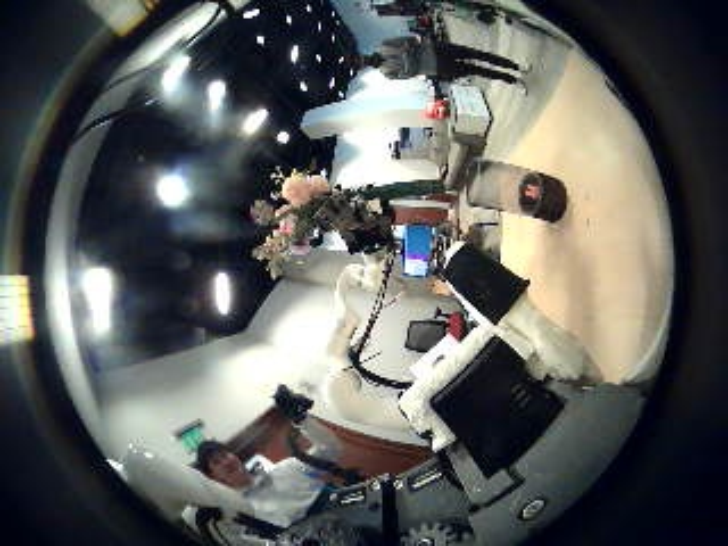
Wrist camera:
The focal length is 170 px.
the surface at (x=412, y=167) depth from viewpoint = 14.2 feet.
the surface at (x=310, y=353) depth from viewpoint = 7.2 feet.
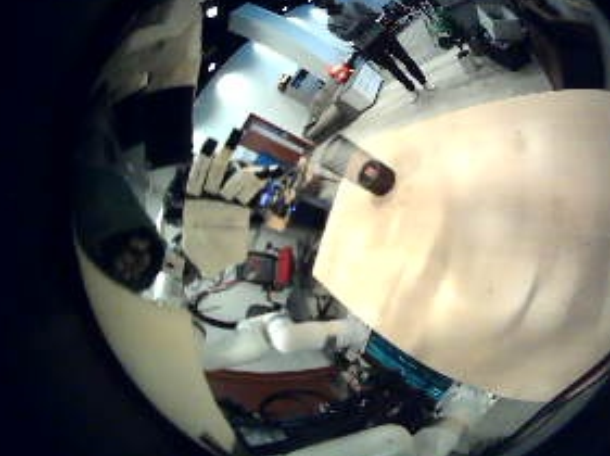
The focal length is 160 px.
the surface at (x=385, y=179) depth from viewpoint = 1.6 feet.
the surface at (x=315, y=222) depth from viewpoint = 9.4 feet.
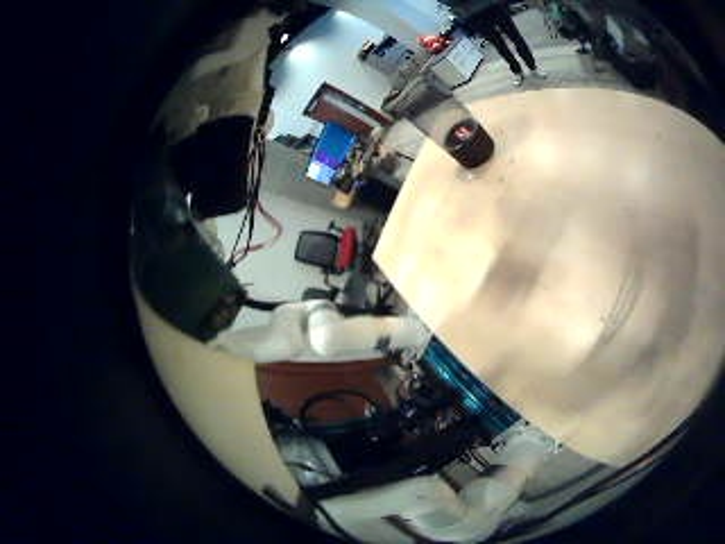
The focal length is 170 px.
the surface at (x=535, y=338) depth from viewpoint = 0.8 feet.
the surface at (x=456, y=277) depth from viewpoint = 1.3 feet.
